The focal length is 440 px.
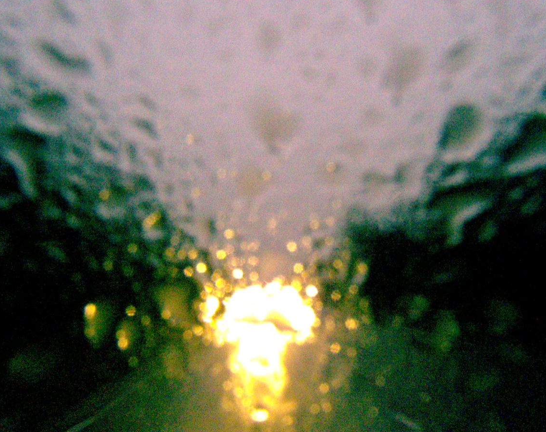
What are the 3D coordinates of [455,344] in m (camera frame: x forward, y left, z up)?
(12.20, -5.25, -3.68)

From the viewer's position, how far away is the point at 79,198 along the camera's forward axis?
43384 millimetres

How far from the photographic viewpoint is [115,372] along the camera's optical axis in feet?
30.0

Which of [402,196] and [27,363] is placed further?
[402,196]

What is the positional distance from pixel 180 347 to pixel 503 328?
447 inches

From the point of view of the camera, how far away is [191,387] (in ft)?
24.3

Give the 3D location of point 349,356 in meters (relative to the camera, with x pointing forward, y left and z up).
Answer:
(10.53, -1.90, -3.50)

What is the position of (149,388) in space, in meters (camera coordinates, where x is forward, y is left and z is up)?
(7.43, 2.24, -3.10)

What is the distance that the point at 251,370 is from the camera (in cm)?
866

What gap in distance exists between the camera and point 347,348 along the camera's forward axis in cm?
1221

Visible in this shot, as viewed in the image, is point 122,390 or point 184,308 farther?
point 184,308

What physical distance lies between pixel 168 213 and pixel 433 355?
61369 millimetres

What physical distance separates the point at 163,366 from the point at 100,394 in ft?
8.94

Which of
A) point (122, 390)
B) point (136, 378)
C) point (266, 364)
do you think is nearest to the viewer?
point (122, 390)

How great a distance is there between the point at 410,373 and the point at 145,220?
193ft

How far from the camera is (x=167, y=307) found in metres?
44.0

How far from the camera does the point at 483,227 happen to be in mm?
21843

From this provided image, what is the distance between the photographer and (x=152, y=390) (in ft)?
24.1

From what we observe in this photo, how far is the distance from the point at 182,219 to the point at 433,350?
59.9 metres

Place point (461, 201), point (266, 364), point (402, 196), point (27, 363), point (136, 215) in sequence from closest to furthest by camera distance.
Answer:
point (266, 364) → point (27, 363) → point (461, 201) → point (402, 196) → point (136, 215)

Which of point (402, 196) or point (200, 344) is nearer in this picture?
point (200, 344)

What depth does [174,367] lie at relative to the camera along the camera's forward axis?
31.7 feet

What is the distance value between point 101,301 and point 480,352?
21028mm
